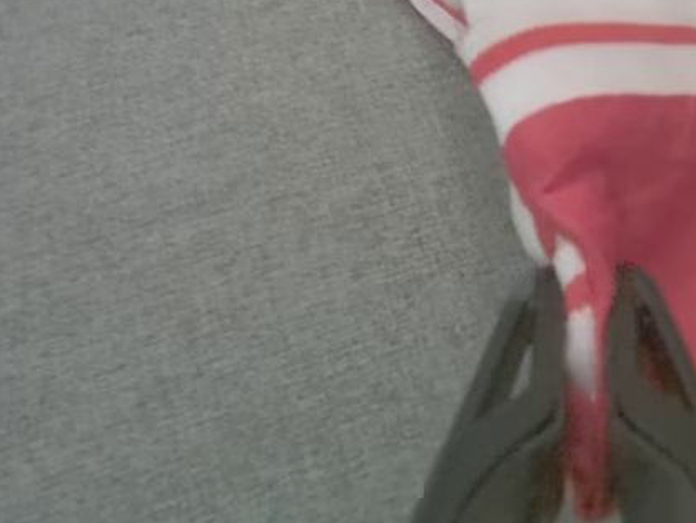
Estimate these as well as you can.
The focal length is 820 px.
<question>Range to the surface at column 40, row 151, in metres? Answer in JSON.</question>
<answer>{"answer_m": 0.191}</answer>
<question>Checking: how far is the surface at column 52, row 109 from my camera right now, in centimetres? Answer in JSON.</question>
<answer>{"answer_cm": 19.7}</answer>
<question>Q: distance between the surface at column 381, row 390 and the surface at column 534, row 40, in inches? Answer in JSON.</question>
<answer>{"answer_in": 2.6}</answer>
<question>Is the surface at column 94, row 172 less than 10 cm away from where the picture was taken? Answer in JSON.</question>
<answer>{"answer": false}</answer>
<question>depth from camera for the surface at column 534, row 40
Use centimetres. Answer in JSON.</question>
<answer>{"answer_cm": 11.2}</answer>
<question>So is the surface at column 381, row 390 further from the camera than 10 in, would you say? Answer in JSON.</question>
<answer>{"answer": false}</answer>
